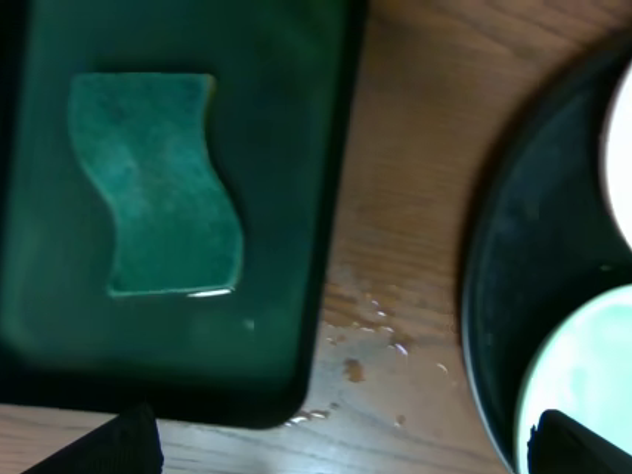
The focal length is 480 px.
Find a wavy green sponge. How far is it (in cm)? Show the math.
Pixel: (158, 186)
Edges: (134, 73), (176, 293)
Apparent size = sqrt((176 - 134)**2 + (293 - 73)**2) = 224 px
Actual size ~ 11.5 cm
Distance = focal length * actual size / apparent size = 480 * 11.5 / 224 = 24.6 cm
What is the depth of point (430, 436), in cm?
31.3
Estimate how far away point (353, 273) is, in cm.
29.7
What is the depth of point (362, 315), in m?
0.300
